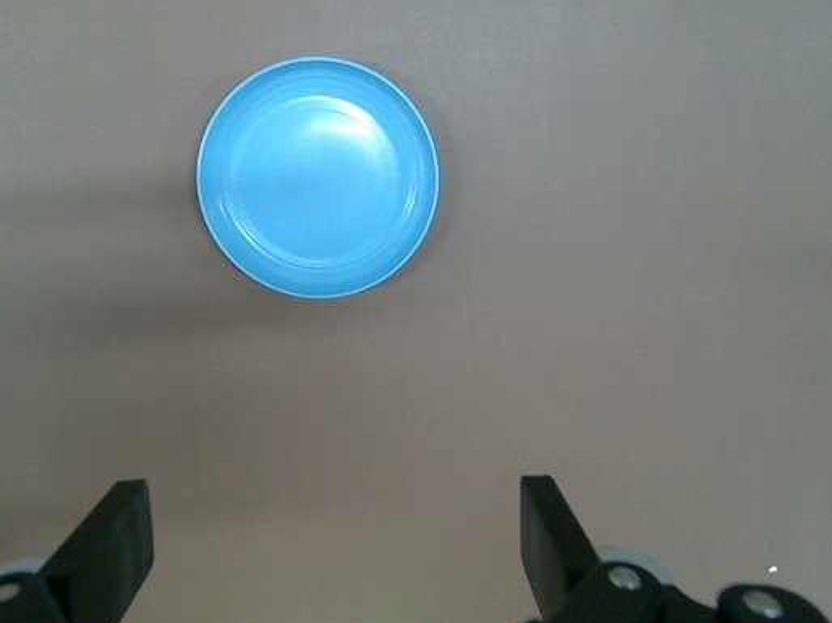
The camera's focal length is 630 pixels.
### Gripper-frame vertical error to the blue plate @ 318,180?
0.082 m up.

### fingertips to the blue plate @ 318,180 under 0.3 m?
No.

